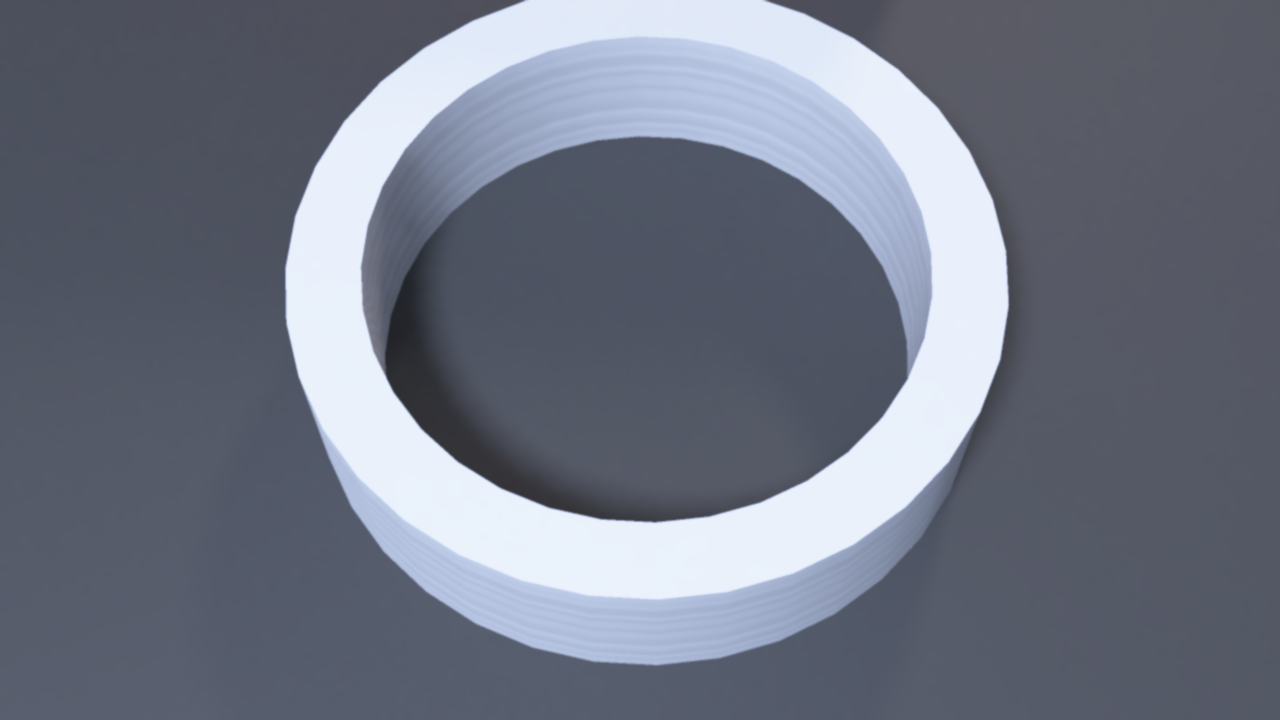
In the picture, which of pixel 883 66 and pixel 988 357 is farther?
pixel 883 66

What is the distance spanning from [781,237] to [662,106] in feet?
0.089

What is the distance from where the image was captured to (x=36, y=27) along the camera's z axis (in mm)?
277

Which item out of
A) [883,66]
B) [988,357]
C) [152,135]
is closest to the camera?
[988,357]

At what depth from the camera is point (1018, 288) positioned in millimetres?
252

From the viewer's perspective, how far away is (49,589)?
0.754 ft

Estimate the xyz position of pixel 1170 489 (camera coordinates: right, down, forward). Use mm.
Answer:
(74, 18, 237)

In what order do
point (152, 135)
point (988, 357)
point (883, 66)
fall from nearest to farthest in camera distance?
1. point (988, 357)
2. point (883, 66)
3. point (152, 135)

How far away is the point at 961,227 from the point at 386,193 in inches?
3.10

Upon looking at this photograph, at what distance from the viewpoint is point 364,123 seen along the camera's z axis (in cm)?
23.8

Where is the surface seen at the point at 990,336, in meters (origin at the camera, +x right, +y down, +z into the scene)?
(0.045, -0.003, 0.221)

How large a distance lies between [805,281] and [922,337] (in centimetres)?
3.0

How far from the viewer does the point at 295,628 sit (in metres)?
0.227

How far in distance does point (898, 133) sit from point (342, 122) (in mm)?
88

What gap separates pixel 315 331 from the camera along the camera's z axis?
22.1 centimetres

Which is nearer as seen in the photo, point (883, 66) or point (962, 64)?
point (883, 66)

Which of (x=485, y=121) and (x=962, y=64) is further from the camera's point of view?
(x=962, y=64)

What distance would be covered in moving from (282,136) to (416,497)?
8.2cm

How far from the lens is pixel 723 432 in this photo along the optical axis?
241mm

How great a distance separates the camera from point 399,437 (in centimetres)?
21.4

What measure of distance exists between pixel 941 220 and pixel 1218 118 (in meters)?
0.066

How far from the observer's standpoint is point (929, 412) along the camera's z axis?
0.707ft

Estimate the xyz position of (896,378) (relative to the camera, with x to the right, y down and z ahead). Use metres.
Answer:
(0.037, 0.003, 0.245)
